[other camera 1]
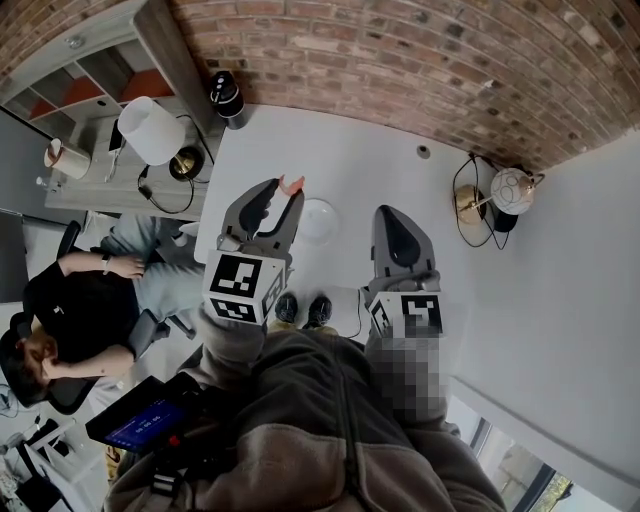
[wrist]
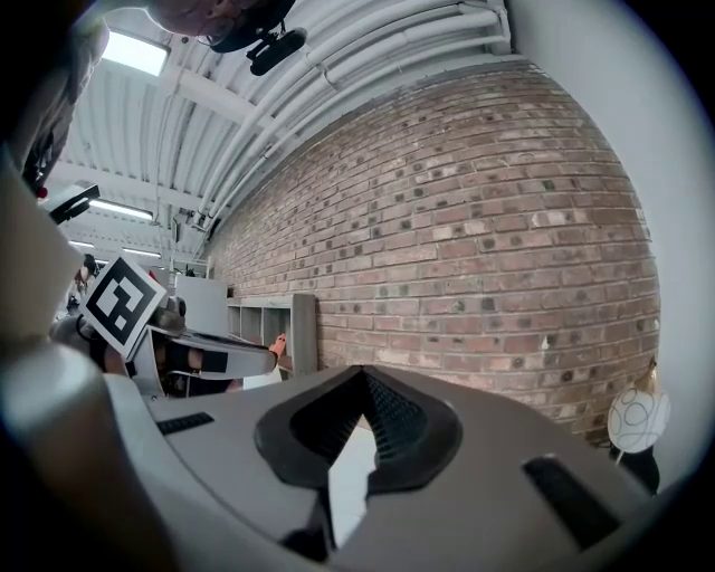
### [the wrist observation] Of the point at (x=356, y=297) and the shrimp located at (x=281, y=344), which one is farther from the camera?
The point at (x=356, y=297) lies farther out.

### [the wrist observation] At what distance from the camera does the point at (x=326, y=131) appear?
Around 94.0 centimeters.

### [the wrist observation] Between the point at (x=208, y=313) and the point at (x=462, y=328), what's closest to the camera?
The closer one is the point at (x=462, y=328).

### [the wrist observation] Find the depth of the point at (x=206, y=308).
Approximately 121.1 centimeters.

